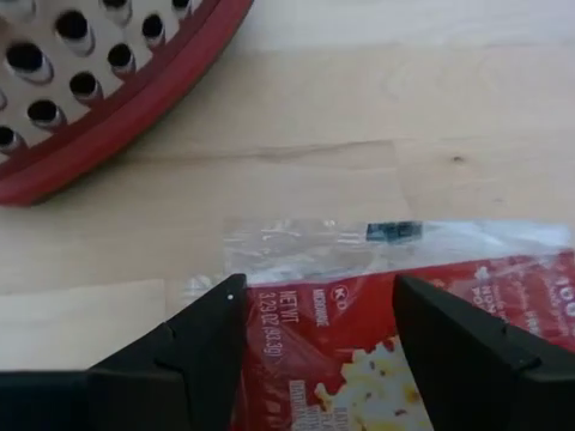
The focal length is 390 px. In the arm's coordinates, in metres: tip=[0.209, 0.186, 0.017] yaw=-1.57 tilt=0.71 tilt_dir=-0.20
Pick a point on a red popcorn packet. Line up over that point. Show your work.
Red popcorn packet: pixel (326, 382)
Going straight down, the gripper lands at: (314, 290)
Gap right in the picture ≈ 0.003 m
Gap up in the picture ≈ -0.026 m
Picture right, in the arm's axes = (cos(yaw), sin(yaw)) = (cos(-1.57), sin(-1.57)) = (0.001, -1.000)
Picture up, in the arm's axes = (-sin(yaw), cos(yaw)) = (1.000, 0.001)
Move = gap right × picture right + gap up × picture up = 0.003 × (0.001, -1.000) + (-0.026) × (1.000, 0.001) = (-0.026, -0.003) m
Goal = tip + move = (0.209, 0.186) + (-0.026, -0.003) = (0.183, 0.183) m
Distance to move = √((-0.026)² + (-0.003)²) = 0.026 m
Lined up already (within 0.02 m)? 0.026 ≥ 0.02, so no
